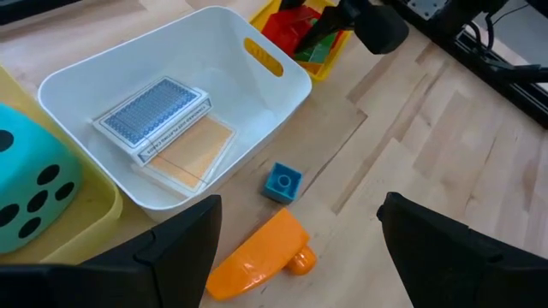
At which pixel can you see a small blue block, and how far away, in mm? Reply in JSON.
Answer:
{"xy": [282, 181], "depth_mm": 288}

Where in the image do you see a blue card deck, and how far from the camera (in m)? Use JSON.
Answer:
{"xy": [154, 116], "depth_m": 0.253}

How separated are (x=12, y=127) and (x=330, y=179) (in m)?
0.280

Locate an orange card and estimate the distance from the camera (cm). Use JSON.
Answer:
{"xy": [196, 155], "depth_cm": 26.6}

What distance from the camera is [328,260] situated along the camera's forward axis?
0.281 metres

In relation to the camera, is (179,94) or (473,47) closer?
(179,94)

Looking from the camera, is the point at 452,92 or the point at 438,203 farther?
the point at 452,92

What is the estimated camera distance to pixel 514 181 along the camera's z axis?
417 millimetres

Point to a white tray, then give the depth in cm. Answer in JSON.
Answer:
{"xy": [282, 81], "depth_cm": 29.7}

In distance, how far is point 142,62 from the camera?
261mm

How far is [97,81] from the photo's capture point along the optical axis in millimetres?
234

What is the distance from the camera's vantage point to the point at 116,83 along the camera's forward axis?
25.3 centimetres

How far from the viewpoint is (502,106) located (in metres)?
0.500

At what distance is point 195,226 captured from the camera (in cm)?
8.0

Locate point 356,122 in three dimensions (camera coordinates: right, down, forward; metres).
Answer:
(0.109, -0.047, 0.379)

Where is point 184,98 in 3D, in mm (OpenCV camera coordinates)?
(-88, -55, 266)

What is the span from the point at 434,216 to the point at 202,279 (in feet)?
0.242

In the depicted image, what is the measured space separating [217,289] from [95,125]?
0.181 meters

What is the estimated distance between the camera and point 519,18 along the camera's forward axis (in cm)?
79.2

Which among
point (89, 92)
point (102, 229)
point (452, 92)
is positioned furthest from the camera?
point (452, 92)

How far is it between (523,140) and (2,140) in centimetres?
66.8

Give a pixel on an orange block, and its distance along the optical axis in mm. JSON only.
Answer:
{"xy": [256, 262], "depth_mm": 230}
